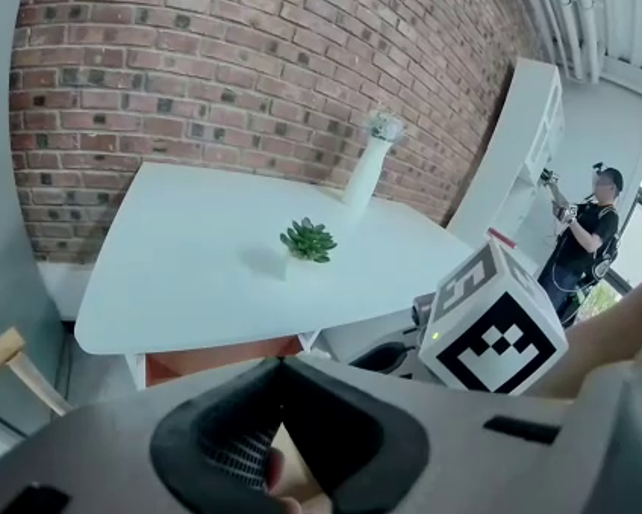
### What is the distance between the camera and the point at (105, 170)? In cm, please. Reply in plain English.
The point at (105, 170) has a depth from the camera of 45.7 centimetres.

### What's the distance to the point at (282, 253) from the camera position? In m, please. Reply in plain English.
The distance between the lens and the point at (282, 253) is 0.379 metres.

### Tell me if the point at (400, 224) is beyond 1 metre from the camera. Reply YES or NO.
NO

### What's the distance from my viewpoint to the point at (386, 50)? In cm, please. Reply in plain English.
In camera coordinates, the point at (386, 50) has a depth of 68.5 centimetres.

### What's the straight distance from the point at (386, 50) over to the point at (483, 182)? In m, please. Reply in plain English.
A string stretched from the point at (386, 50) to the point at (483, 182) would measure 1.078 metres.

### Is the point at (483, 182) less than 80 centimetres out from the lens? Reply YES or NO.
NO

